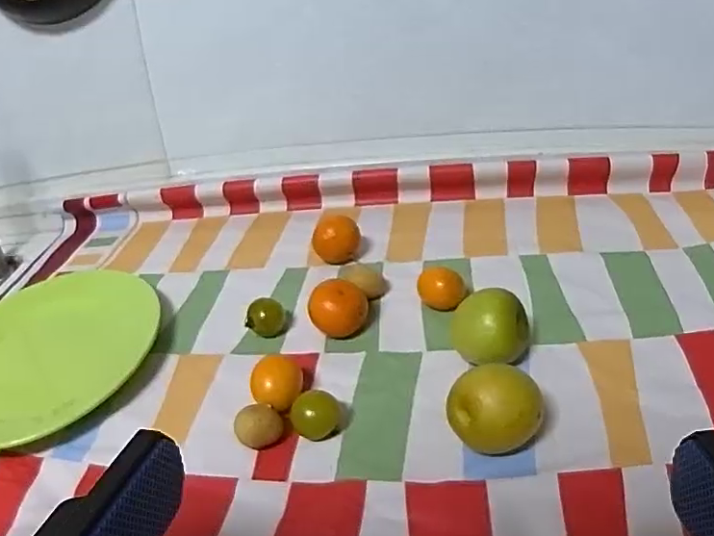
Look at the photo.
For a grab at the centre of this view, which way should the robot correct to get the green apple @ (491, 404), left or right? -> Right
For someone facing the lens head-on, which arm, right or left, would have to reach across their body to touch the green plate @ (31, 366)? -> Left
